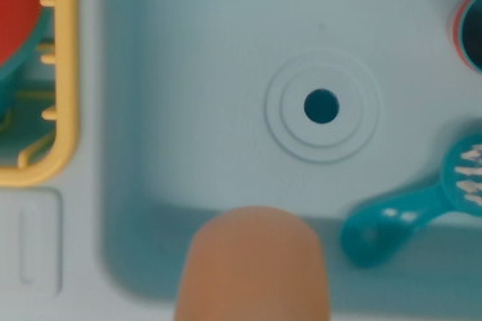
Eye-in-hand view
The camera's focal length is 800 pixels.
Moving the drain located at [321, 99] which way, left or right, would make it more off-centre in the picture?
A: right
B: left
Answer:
A
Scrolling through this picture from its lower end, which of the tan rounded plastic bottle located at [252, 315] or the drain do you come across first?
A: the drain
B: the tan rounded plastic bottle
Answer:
B
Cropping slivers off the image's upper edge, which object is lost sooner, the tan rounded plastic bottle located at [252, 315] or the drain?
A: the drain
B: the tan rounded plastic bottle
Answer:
A
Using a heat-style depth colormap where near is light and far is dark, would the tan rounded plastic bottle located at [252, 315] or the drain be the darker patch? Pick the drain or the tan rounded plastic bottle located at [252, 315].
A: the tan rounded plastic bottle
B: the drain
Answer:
B
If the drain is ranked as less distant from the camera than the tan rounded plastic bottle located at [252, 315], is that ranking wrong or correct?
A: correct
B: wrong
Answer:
B
